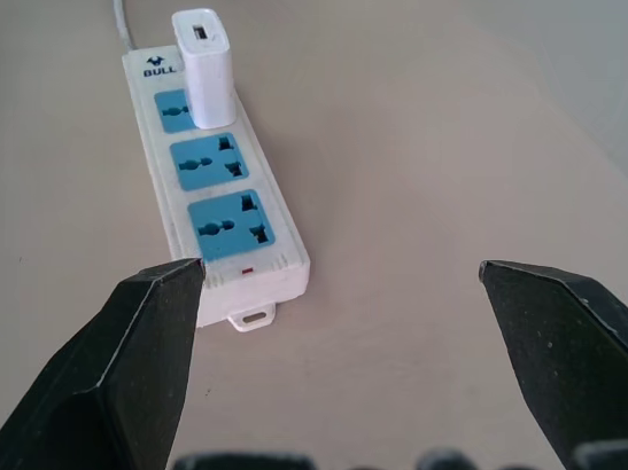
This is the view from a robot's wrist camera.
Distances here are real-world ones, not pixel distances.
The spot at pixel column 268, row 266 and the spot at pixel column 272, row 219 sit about 2.5cm from each other.
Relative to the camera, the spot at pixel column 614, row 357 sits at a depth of 6.4cm.
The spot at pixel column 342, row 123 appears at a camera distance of 31.0cm.
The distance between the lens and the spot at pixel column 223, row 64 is 21.4cm.
